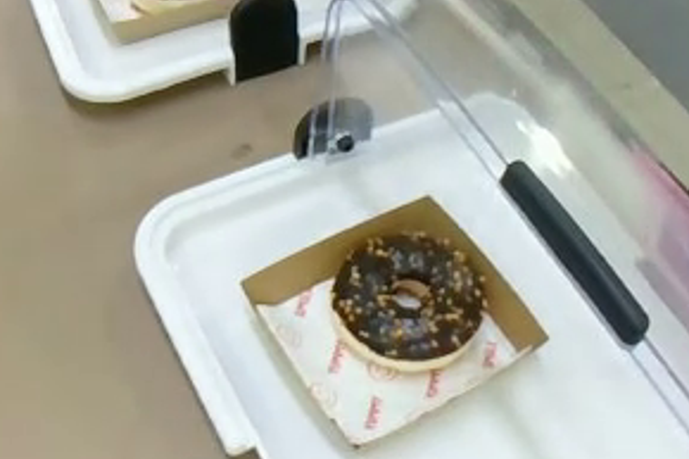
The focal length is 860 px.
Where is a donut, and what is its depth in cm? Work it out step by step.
Pixel: (407, 291)
Opposite edges: (331, 302), (483, 302)
Span in the image = 483 - 331 = 152 px
Real span ≈ 9.2 cm
Distance = focal length * real span / span in the image = 860 * 9.2 / 152 = 52.1 cm
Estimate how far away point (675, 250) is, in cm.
36.7
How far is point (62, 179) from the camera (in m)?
0.57
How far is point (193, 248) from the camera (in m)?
0.54
